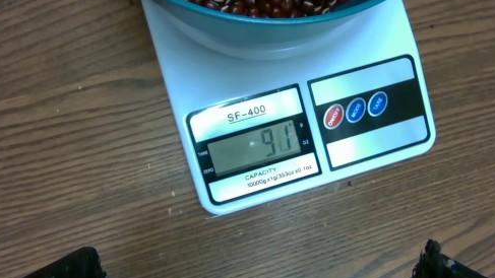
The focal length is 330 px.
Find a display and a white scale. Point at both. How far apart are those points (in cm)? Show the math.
Display: at (265, 144), depth ≈ 19.5 cm
White scale: at (301, 116), depth ≈ 19.6 cm
Difference across the image ≈ 2.7 cm
Depth difference = 19.6 - 19.5 = 0.1 cm
Total distance = sqrt(difference across the image^2 + depth difference^2) = sqrt(2.7^2 + 0.1^2) = 2.7 cm
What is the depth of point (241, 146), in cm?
19.3
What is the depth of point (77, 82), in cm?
20.3
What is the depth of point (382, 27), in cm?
20.0
